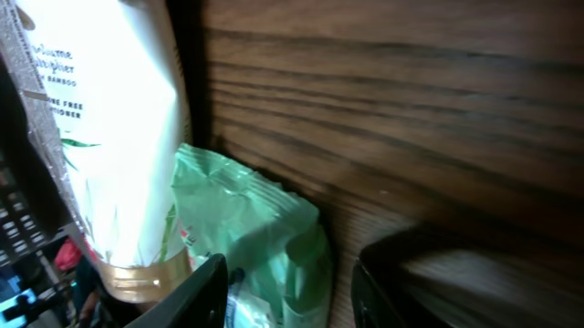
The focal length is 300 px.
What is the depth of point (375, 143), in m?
0.08
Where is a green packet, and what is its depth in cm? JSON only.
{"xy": [248, 221], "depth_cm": 9.6}
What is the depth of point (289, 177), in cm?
10.4
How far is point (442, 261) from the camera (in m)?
0.08
